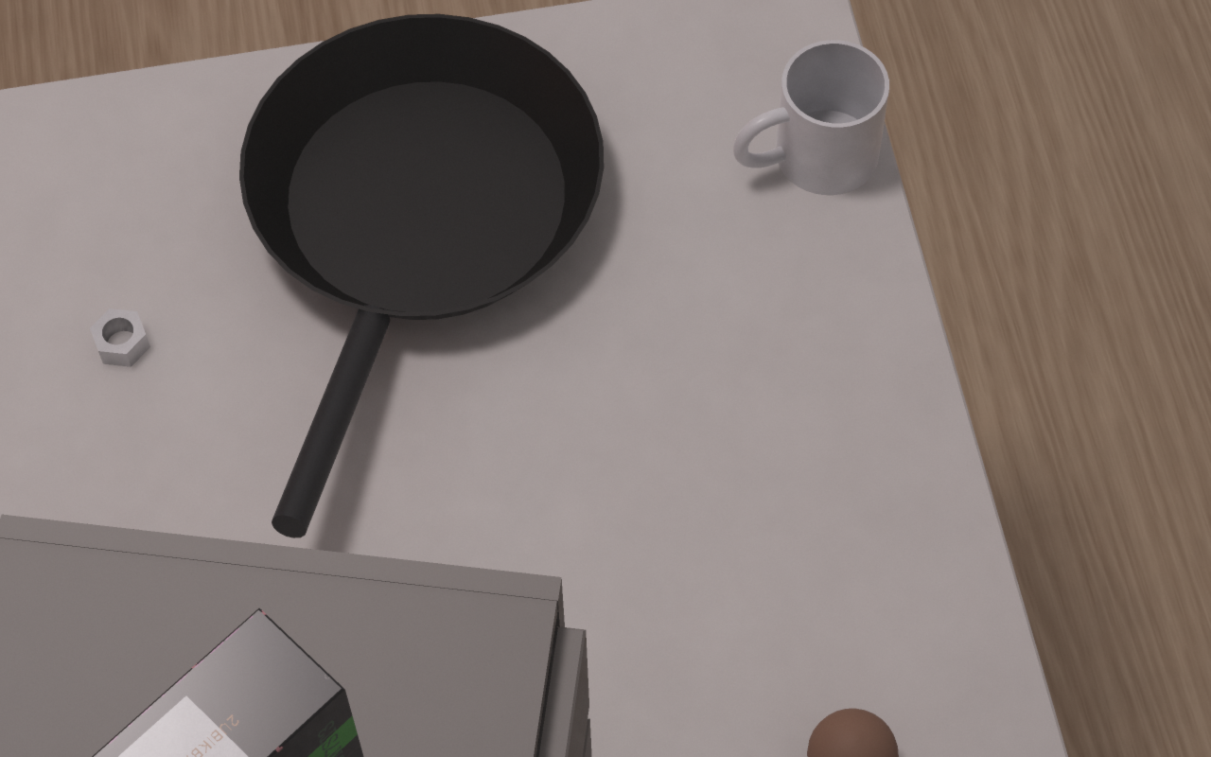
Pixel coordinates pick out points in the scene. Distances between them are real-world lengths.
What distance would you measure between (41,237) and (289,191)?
16.8 centimetres

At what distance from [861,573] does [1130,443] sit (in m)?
1.144

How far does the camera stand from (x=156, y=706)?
0.744m

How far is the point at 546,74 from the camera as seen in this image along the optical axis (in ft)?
5.421

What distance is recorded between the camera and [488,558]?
59.64 inches

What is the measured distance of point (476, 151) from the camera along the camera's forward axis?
165.9 cm

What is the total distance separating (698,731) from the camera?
145.8 cm

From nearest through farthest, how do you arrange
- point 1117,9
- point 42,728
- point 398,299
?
point 42,728 < point 398,299 < point 1117,9

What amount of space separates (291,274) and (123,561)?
606 millimetres

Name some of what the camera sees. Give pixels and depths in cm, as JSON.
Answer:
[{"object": "mug", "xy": [829, 97], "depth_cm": 166.0}, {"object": "nut", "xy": [114, 325], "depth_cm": 159.1}]

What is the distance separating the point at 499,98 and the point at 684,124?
129mm

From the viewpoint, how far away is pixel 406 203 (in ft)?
5.378

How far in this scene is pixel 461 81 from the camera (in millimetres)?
1686

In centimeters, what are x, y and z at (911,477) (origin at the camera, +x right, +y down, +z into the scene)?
(19.3, 6.2, 153.9)

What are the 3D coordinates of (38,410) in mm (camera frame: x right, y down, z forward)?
(-364, 20, 1570)

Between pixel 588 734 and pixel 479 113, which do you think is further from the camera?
pixel 479 113

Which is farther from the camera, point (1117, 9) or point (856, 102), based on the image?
point (1117, 9)

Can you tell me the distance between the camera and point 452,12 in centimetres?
286.7
